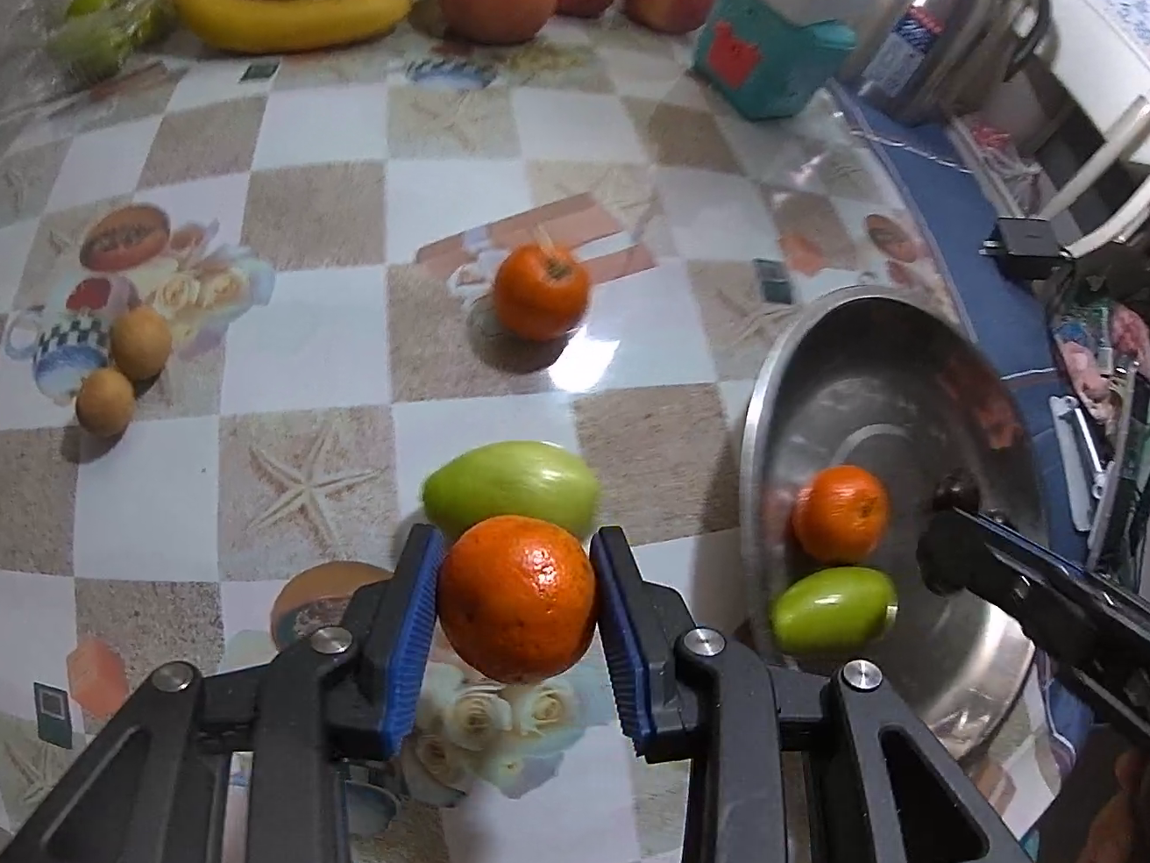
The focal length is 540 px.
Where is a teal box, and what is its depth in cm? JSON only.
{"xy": [765, 62], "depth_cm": 26.3}
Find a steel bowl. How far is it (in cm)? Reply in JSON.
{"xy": [873, 383], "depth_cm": 23.3}
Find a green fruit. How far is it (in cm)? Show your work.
Position in the image: (507, 478)
Endpoints: (422, 487), (599, 491)
Size in pixels = √((599 − 422)² + (491 − 487)²) = 177 px
True size ≈ 5.4 cm
Depth = focal length × true size ÷ size in pixels = 540 × 5.4 ÷ 177 = 16.5 cm
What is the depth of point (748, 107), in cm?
29.7
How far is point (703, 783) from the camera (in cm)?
5.6
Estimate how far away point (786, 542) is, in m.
0.196
